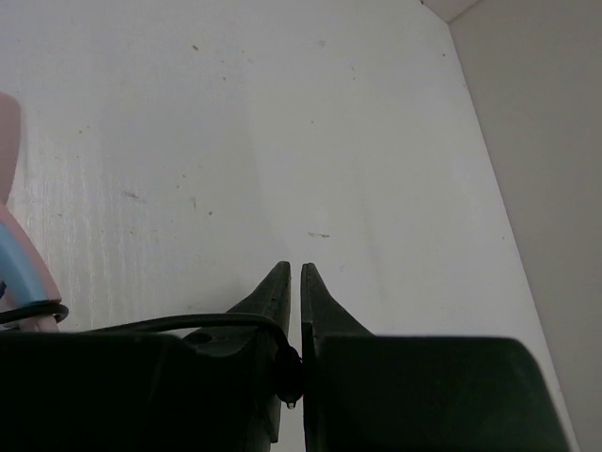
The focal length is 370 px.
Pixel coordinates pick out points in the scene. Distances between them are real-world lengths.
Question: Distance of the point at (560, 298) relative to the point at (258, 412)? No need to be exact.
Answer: about 44 centimeters

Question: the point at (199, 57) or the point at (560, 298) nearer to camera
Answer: the point at (199, 57)

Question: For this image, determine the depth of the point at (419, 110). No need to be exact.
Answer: about 35 centimeters

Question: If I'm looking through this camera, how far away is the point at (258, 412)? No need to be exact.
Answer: about 6 centimeters

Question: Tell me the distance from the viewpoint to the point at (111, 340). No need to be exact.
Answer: about 3 centimeters

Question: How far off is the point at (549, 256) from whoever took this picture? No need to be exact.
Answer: about 41 centimeters

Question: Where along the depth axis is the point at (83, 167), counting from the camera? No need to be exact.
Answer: about 14 centimeters

